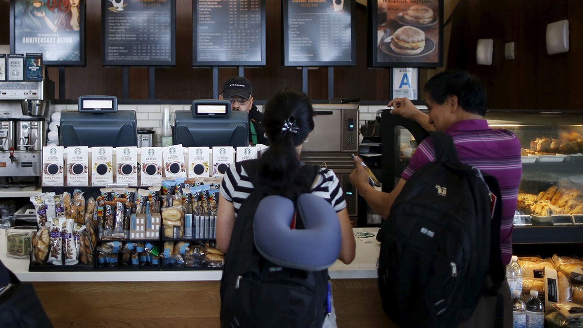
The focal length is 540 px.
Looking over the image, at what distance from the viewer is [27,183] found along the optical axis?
4.59 metres

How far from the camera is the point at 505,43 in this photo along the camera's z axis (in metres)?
5.25

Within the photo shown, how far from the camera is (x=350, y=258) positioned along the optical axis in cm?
156

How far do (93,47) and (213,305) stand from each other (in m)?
5.62

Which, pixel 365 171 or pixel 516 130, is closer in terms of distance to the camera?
pixel 365 171

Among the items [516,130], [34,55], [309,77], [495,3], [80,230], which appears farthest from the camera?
[309,77]

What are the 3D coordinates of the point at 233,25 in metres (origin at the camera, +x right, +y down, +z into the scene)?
(-0.53, -1.29, 4.95)

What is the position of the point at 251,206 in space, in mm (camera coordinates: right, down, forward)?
(-104, 111, 1411)

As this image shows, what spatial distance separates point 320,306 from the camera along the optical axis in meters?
1.40

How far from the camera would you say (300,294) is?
1.34 m

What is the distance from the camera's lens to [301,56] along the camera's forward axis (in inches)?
195

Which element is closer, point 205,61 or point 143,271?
point 143,271

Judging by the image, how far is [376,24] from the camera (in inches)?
194

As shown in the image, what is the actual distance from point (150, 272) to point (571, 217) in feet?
6.10

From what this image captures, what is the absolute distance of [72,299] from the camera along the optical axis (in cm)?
201

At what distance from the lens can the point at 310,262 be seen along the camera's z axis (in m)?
1.25

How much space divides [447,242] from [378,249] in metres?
0.80

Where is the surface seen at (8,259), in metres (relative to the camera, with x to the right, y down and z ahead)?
(-1.13, 0.38, 2.14)

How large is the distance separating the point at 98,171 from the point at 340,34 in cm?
331

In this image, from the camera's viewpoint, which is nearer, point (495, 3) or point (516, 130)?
point (516, 130)

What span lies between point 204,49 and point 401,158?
293cm

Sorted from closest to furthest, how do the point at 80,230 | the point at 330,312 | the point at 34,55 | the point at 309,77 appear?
the point at 330,312 → the point at 80,230 → the point at 34,55 → the point at 309,77

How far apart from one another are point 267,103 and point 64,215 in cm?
101
